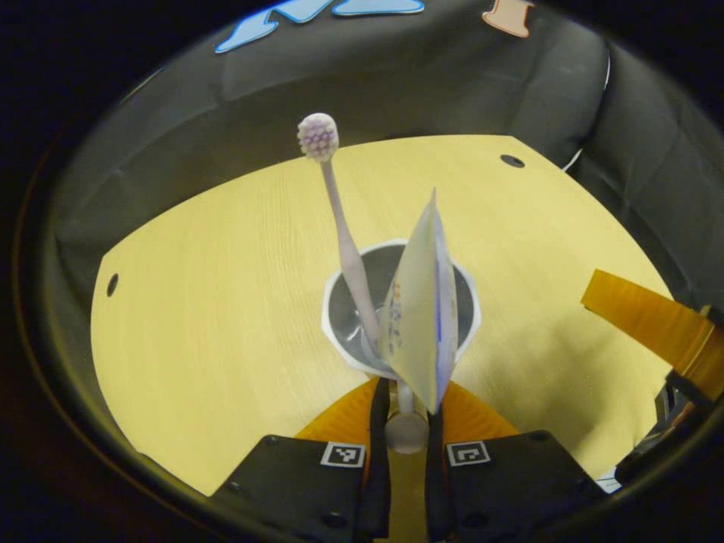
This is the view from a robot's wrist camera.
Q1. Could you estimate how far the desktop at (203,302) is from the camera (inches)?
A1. 9.3 inches

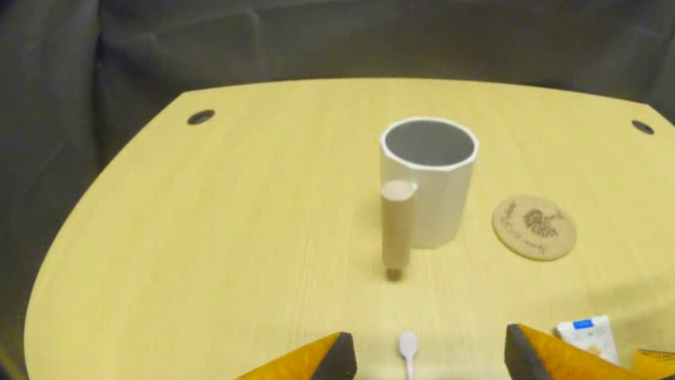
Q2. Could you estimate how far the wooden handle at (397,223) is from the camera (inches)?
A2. 7.9 inches

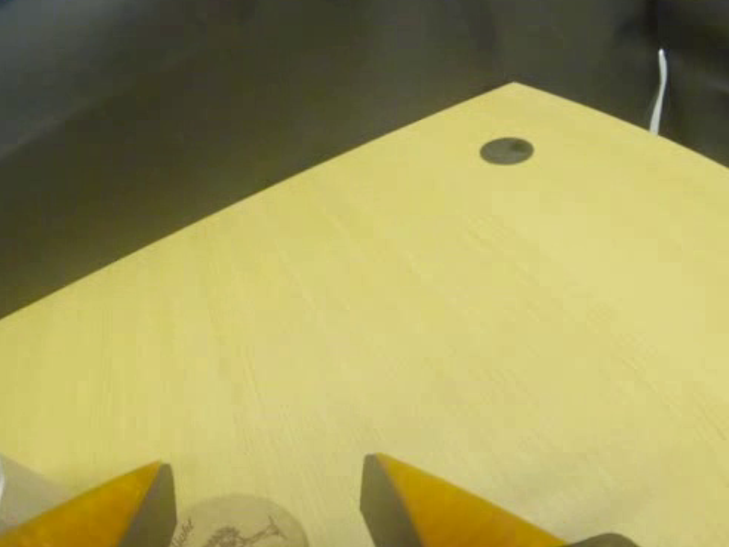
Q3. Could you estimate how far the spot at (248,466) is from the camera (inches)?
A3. 9.8 inches

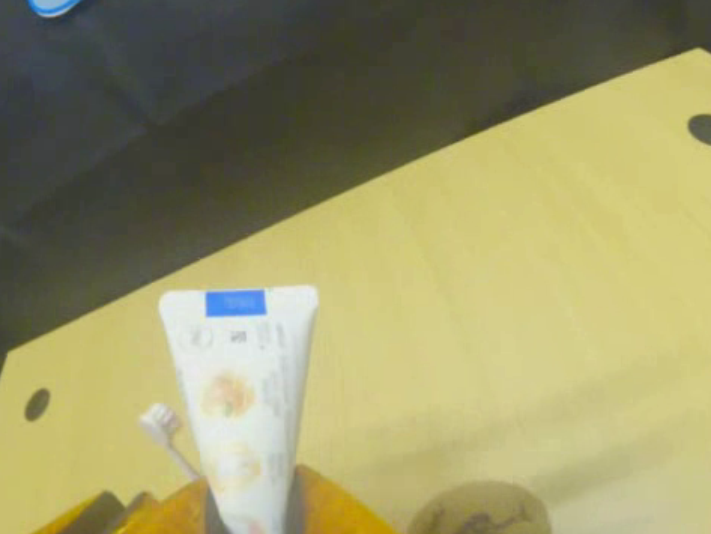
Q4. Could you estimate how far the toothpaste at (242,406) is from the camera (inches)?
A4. 4.4 inches

